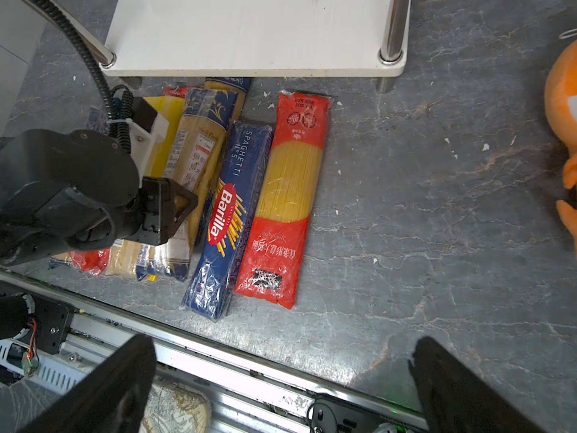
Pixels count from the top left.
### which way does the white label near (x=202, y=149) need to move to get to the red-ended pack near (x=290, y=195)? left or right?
right

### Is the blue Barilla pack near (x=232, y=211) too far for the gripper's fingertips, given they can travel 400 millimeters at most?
no

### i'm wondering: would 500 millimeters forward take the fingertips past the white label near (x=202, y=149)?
yes

